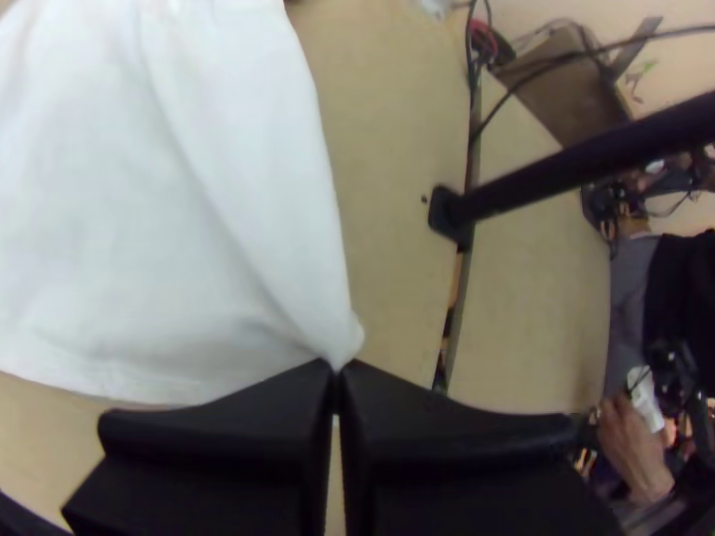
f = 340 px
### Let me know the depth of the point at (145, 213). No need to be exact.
About 0.18 meters.

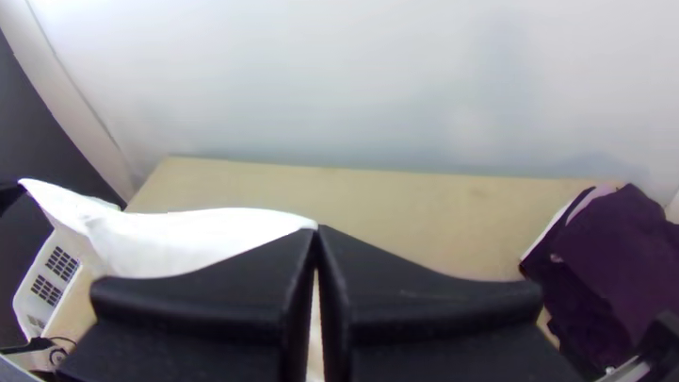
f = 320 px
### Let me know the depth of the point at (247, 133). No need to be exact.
About 0.77 meters.

